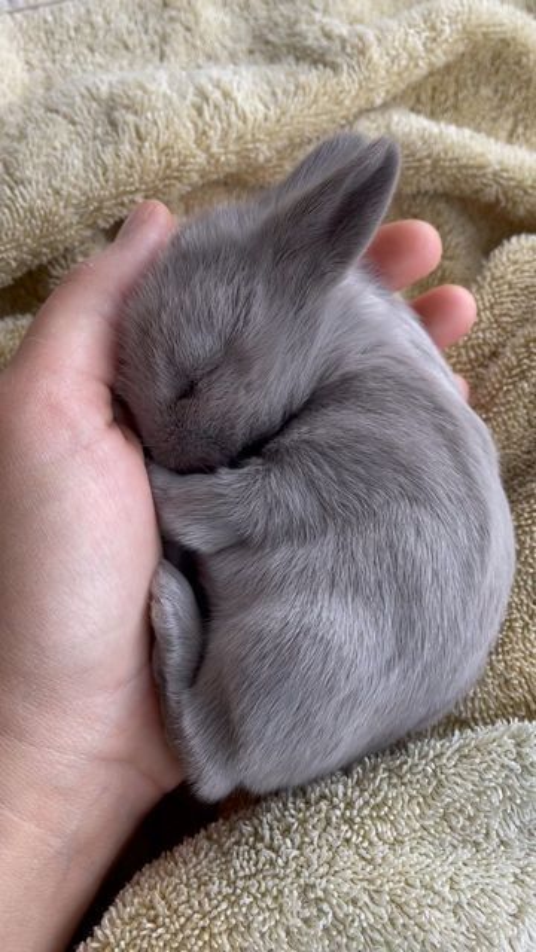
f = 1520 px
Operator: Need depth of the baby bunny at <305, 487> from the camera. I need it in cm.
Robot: 28.3
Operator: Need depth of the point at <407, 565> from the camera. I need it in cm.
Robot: 27.5
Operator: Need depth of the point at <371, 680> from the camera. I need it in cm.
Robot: 27.4
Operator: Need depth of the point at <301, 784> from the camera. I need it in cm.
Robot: 28.9
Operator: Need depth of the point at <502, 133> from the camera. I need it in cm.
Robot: 39.5
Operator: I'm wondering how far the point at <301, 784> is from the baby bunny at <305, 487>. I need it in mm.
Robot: 57
